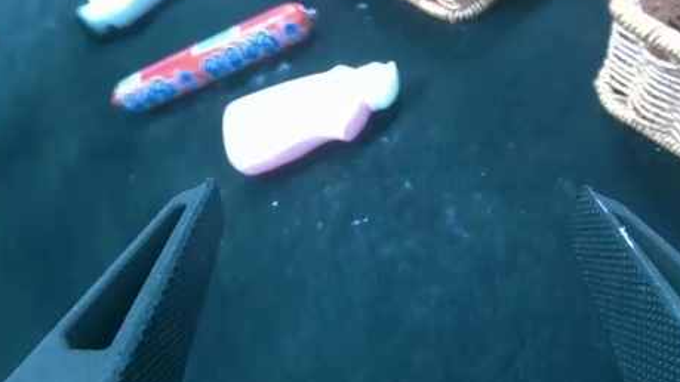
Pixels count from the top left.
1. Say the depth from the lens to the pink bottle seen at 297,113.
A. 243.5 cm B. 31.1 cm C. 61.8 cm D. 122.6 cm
B. 31.1 cm
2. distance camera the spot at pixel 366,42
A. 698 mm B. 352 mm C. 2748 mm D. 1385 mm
B. 352 mm
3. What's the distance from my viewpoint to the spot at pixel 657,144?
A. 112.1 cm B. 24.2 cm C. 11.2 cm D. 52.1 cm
B. 24.2 cm
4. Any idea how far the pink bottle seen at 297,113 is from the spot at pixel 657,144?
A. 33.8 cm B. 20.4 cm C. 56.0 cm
B. 20.4 cm
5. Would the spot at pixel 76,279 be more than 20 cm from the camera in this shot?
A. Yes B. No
A. Yes
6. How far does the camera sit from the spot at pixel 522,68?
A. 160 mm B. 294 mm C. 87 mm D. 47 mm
B. 294 mm
